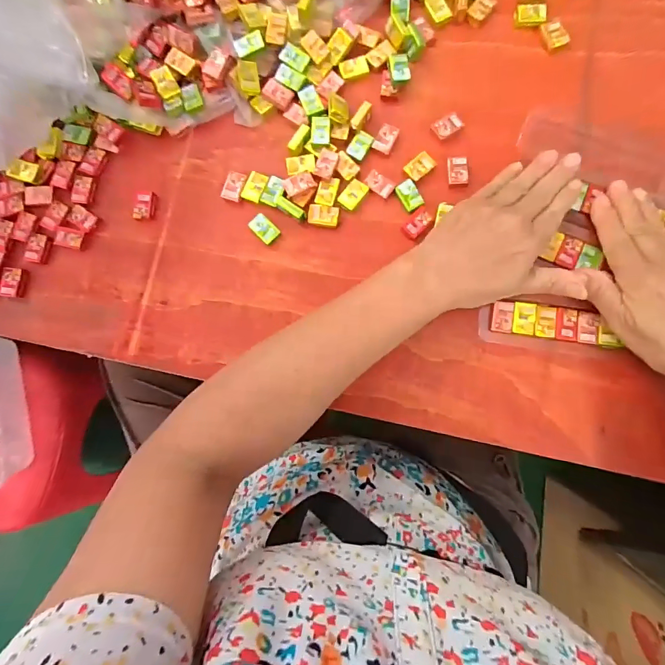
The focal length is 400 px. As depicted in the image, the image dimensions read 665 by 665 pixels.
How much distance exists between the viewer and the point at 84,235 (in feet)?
1.132

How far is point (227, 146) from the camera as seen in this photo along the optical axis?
1.143 ft

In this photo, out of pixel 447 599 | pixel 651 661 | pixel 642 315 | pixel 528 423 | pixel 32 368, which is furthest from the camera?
pixel 32 368

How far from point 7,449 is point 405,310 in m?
0.654

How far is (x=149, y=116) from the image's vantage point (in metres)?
0.334

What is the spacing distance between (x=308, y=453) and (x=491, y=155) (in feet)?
1.099

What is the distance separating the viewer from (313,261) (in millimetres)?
340

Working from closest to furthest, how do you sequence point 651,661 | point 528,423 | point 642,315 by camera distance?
point 642,315, point 528,423, point 651,661

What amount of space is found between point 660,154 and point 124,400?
60.4 cm

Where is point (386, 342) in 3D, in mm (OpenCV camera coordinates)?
(38, 6, 283)

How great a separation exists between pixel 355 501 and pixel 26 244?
1.202 feet

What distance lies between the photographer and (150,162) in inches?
13.71

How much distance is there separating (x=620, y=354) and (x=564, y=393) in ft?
0.181

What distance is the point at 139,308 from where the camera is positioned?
1.147ft

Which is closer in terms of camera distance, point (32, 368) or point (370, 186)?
point (370, 186)

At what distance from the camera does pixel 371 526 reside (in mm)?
323

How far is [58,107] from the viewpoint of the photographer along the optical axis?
33.4 centimetres

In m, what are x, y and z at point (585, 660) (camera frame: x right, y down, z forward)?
(0.140, 0.179, 0.233)

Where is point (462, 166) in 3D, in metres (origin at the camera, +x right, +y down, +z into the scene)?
(0.113, -0.146, 0.332)

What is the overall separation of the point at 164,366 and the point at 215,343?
0.049 m

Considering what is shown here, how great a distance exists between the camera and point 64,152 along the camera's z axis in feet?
1.125

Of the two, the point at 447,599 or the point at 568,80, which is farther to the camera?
the point at 568,80
